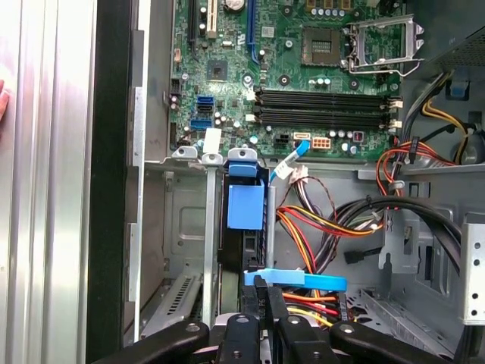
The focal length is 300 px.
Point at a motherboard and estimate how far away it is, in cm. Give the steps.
Pixel: (261, 75)
Endpoints: (171, 76), (399, 80)
Apparent size = sqrt((399 - 171)^2 + (80 - 76)^2) = 228 px
Physical size: about 24.2 cm
Distance = focal length * physical size / apparent size = 300 * 24.2 / 228 = 31.8 cm
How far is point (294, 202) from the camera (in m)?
0.32
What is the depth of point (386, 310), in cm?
27.6
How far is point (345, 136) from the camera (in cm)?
31.5
